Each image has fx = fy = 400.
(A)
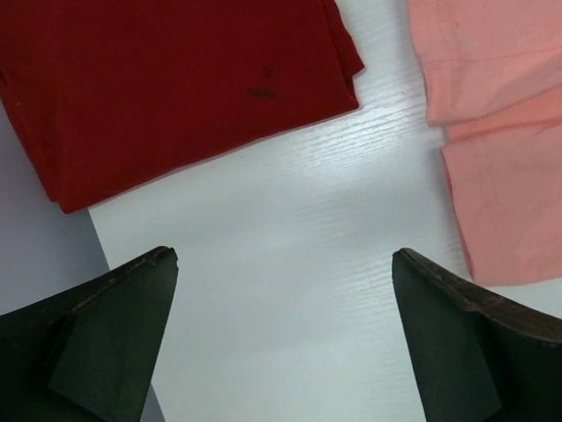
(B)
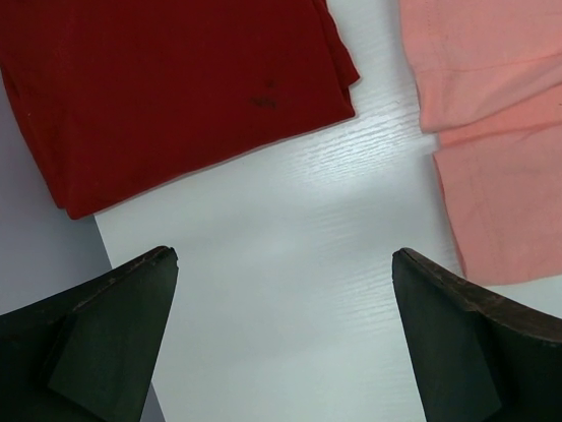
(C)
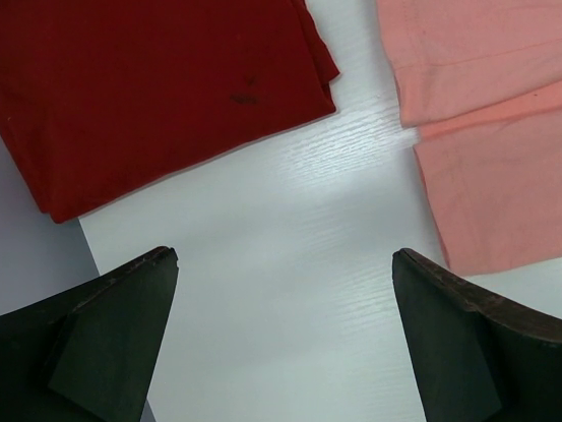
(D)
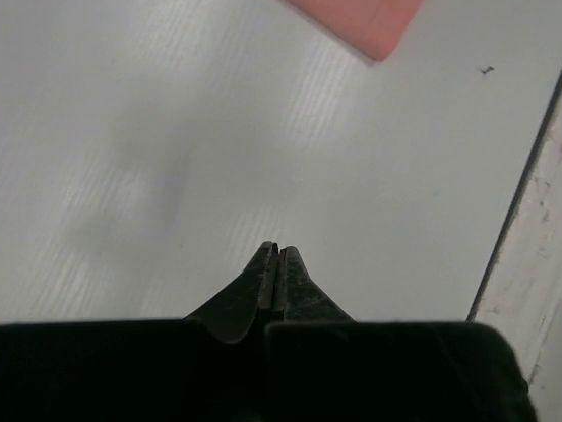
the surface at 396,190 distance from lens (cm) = 29
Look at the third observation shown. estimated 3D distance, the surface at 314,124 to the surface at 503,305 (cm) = 22
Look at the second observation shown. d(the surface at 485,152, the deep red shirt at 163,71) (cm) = 23
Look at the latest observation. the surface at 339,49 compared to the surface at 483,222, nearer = surface at 339,49
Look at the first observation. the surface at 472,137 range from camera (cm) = 24
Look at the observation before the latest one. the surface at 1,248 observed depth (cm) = 34
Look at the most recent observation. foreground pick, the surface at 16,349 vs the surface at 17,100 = surface at 16,349
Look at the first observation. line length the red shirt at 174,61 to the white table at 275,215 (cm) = 13
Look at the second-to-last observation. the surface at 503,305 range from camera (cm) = 9
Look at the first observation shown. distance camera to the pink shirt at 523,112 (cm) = 23
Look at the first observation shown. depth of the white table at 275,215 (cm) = 30
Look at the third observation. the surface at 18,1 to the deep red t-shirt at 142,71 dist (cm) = 13
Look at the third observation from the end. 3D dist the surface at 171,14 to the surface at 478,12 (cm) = 21
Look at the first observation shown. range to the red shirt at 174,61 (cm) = 27
